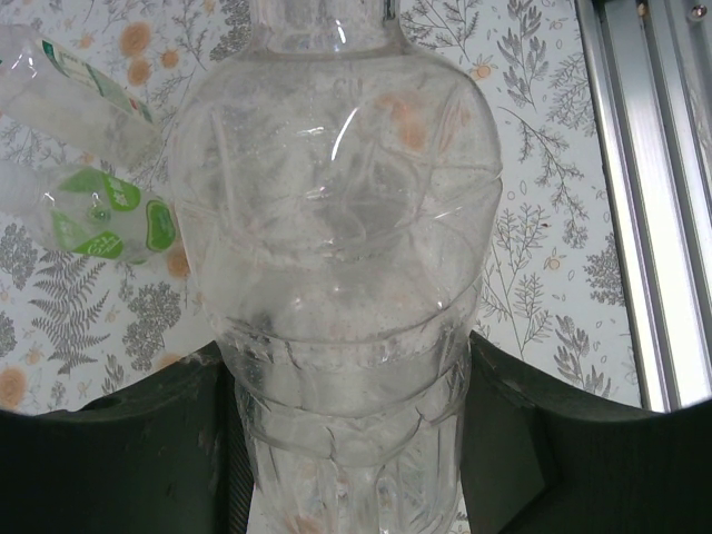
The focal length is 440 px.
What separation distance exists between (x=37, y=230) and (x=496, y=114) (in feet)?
1.181

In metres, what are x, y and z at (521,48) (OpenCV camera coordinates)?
(0.140, -0.182, 0.357)

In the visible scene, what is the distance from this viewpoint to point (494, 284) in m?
0.338

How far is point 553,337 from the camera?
0.322 meters

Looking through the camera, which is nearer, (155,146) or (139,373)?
(139,373)

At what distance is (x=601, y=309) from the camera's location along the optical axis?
31.7cm

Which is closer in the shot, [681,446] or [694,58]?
[681,446]

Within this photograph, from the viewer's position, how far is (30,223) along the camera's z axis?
0.985 ft

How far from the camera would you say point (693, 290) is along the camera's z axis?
30.4cm

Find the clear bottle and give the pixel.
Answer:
(335, 223)

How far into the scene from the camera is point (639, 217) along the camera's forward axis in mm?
319

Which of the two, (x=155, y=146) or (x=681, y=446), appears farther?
(x=155, y=146)

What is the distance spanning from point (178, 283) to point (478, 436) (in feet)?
1.199

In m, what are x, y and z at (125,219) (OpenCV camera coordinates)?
(-0.176, -0.037, 0.337)

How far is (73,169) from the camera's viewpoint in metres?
0.313

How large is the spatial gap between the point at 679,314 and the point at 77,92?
482 millimetres

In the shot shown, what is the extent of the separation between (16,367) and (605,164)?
58.3 centimetres

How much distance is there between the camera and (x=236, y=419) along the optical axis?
107mm
